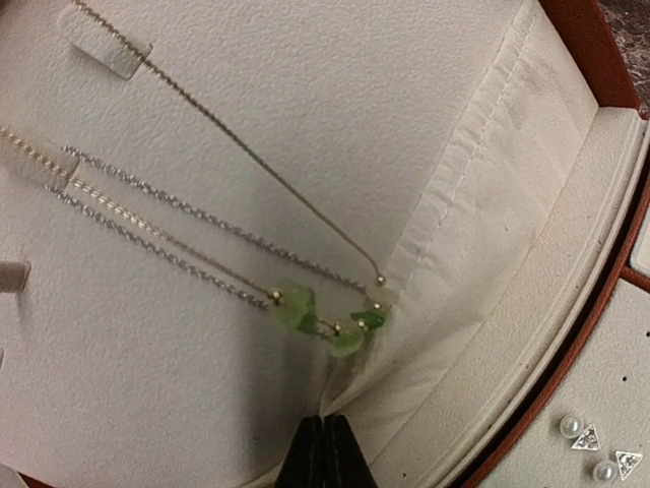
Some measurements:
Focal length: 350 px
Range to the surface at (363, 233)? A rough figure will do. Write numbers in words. eight centimetres
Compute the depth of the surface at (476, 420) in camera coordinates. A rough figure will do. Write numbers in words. nine centimetres
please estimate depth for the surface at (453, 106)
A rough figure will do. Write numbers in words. eight centimetres
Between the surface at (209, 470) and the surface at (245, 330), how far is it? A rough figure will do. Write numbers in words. five centimetres
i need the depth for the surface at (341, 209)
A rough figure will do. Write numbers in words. eight centimetres
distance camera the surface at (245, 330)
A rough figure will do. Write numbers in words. eight centimetres
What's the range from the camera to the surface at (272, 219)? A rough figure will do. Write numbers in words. seven centimetres
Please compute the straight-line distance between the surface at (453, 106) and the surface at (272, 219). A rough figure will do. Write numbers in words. five centimetres
